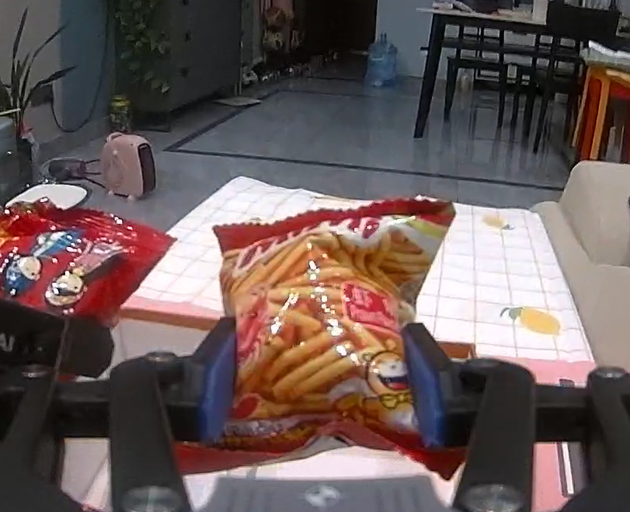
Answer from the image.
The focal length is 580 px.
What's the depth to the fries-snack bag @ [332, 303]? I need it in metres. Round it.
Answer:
0.13 metres
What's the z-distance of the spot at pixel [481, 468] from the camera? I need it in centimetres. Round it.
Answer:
7 centimetres
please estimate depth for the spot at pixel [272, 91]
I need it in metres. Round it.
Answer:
4.39 metres
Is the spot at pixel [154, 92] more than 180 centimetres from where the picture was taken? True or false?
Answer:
true
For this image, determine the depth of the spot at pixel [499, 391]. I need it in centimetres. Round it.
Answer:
9 centimetres
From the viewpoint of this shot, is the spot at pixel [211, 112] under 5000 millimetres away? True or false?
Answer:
true
